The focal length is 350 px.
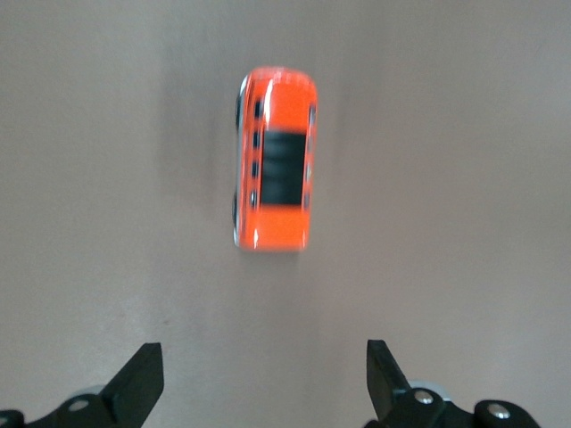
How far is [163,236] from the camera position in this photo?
0.830 feet

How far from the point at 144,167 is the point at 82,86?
2.49 inches

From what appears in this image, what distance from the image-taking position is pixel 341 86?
26.7 centimetres

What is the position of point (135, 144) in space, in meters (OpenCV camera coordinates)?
(-0.106, -0.051, 0.239)

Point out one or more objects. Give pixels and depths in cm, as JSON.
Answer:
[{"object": "bus", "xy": [275, 161], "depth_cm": 22.0}]

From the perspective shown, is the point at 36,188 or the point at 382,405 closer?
the point at 382,405

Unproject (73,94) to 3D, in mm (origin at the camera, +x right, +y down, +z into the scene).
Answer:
(-141, -81, 225)

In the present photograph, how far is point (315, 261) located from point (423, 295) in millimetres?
112

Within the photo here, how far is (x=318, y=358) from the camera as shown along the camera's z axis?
0.982 feet

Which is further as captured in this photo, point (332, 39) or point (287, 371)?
point (287, 371)

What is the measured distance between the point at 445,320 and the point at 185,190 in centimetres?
26.4

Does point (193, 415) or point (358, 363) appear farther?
point (358, 363)

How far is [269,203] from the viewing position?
8.86 inches

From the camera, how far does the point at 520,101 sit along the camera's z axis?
1.014ft

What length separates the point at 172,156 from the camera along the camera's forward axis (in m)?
0.246

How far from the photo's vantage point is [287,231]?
9.14 inches

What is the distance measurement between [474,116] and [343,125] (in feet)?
0.402

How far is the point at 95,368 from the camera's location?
255 mm
